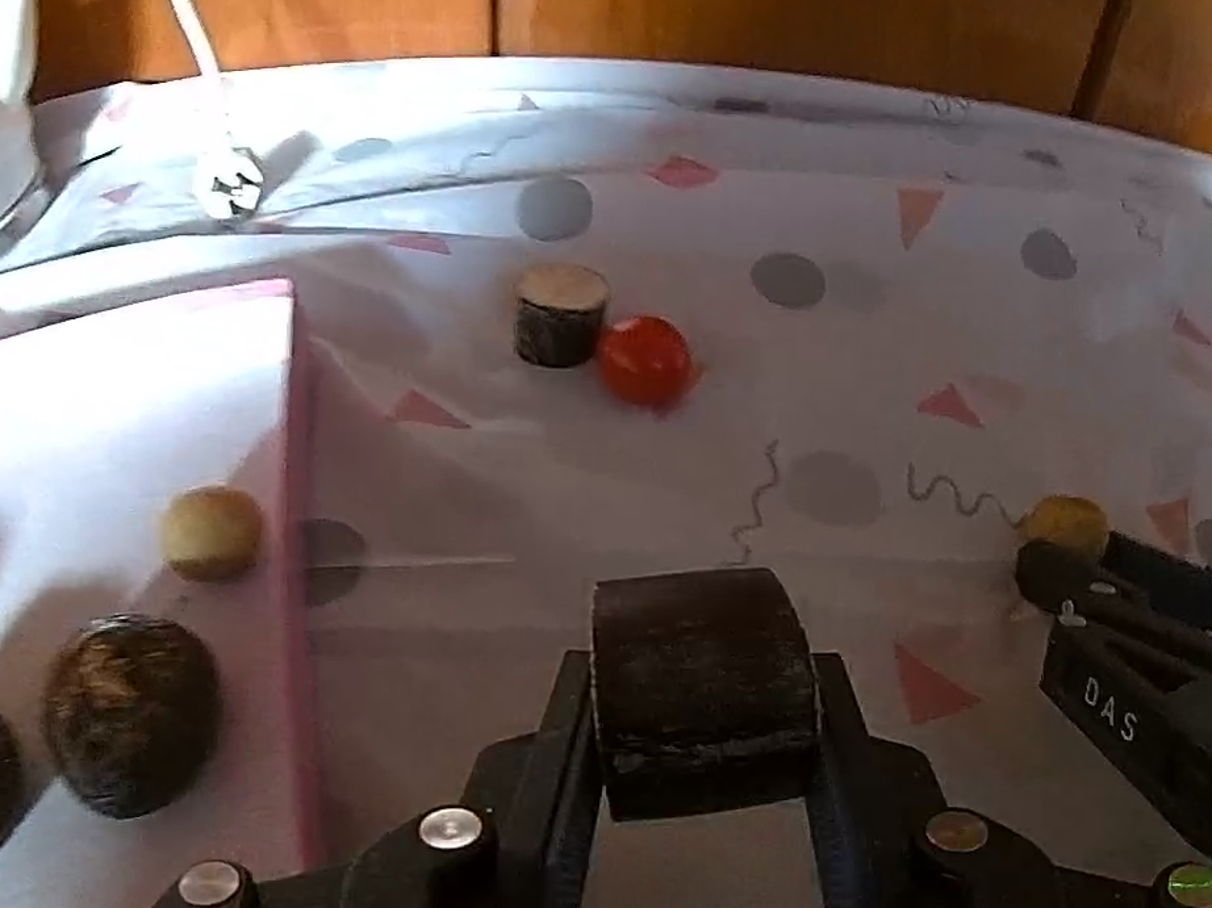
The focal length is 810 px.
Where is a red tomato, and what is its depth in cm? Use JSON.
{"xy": [642, 355], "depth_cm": 25.6}
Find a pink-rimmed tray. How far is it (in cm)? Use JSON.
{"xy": [15, 490], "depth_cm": 19.4}
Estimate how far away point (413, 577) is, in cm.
20.2
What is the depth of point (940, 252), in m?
0.350
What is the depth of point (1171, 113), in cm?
48.8
